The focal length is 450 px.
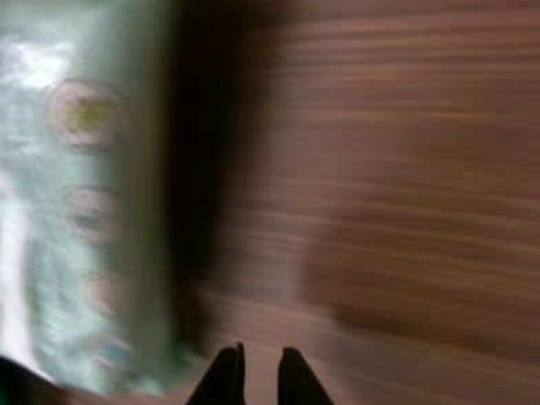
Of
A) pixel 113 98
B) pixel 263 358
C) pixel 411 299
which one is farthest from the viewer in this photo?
pixel 263 358

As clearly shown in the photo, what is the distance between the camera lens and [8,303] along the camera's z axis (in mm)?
111

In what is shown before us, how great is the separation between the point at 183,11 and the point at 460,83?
59 mm

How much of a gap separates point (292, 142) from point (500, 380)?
2.57 inches

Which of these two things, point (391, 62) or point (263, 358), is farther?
point (263, 358)

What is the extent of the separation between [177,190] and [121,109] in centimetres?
4.0

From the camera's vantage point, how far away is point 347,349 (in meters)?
0.106

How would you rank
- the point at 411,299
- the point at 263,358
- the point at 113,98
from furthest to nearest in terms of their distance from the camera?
the point at 263,358 → the point at 411,299 → the point at 113,98

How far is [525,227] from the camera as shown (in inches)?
3.18

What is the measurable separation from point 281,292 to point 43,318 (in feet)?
0.190

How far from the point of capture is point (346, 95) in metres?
0.087

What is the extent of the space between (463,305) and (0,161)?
0.095 metres

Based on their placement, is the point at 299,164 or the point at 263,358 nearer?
the point at 299,164

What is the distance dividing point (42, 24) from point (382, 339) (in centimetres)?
9.1

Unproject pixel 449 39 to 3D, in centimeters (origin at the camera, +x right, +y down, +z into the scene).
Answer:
(3.1, -2.8, 7.7)

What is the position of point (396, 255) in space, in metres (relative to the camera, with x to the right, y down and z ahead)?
(0.026, 0.011, 0.093)

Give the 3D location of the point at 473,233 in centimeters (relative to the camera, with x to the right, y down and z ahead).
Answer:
(3.8, 0.6, 8.5)

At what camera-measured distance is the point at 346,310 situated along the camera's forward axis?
0.103 m

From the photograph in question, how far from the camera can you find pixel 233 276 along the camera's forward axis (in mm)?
115

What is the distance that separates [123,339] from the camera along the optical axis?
10.4 centimetres

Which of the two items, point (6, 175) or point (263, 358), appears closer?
point (6, 175)

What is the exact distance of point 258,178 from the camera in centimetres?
10.2

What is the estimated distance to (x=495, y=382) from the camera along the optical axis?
0.093m
